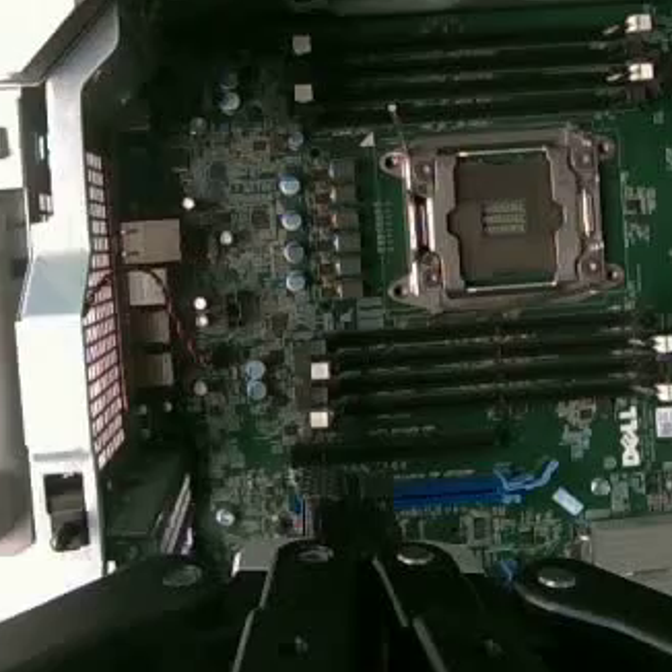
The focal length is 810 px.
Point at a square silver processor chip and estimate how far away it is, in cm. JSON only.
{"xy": [504, 209], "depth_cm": 35.3}
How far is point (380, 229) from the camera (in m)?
0.35
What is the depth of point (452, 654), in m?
0.08
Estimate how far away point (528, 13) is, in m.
0.35
